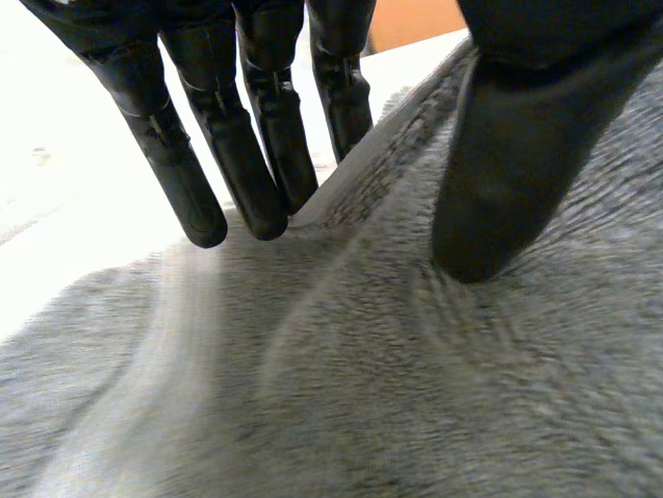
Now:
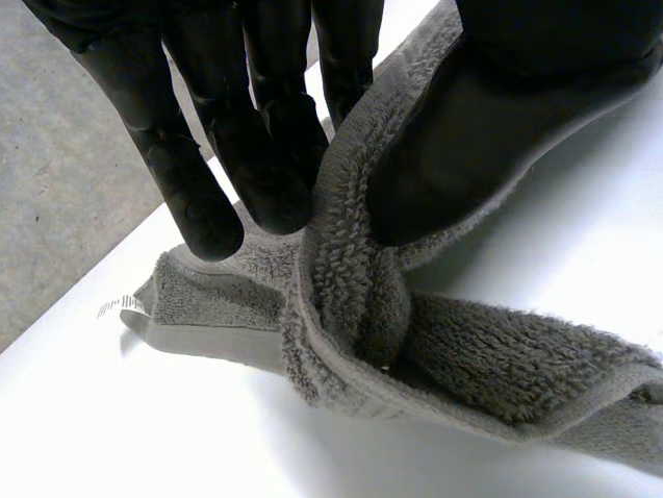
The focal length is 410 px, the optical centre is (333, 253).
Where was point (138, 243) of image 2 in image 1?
out of view
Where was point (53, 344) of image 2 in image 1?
out of view
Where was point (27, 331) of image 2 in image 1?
out of view
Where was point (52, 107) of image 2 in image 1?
out of view
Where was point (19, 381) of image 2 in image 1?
out of view
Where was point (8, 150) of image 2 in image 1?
out of view
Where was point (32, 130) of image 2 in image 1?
out of view
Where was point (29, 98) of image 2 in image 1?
out of view
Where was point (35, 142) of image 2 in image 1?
out of view
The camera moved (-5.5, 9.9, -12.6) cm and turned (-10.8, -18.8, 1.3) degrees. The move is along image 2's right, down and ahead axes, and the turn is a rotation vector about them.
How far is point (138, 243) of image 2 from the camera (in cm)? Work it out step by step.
Same point in image 1: out of view, so can't triangulate
Depth by eye ≈ 59.5 cm
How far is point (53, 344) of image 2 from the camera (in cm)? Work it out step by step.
Same point in image 1: out of view, so can't triangulate
Depth by eye ≈ 46.7 cm
